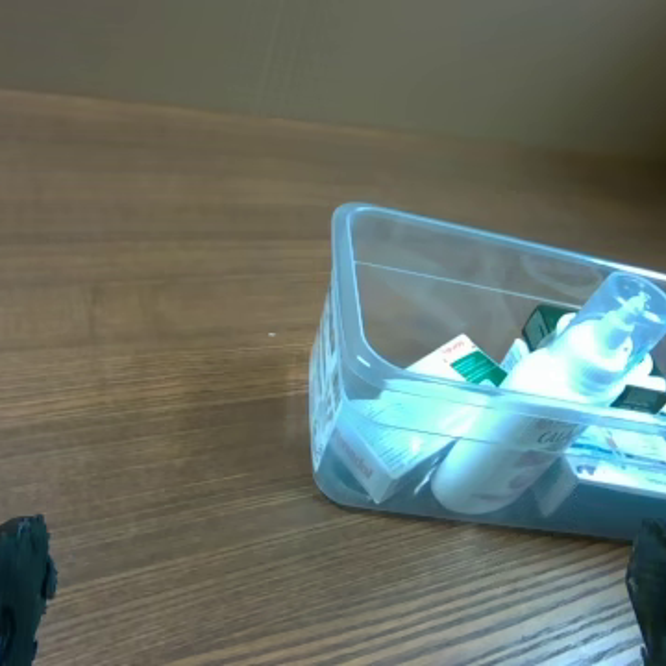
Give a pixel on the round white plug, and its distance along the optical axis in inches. The camera can't see the round white plug from here.
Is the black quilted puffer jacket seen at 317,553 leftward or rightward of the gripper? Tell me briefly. No black quilted puffer jacket in view, so I can't say.
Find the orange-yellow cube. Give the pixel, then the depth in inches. I don't see any orange-yellow cube in this image.
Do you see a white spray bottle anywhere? Yes.
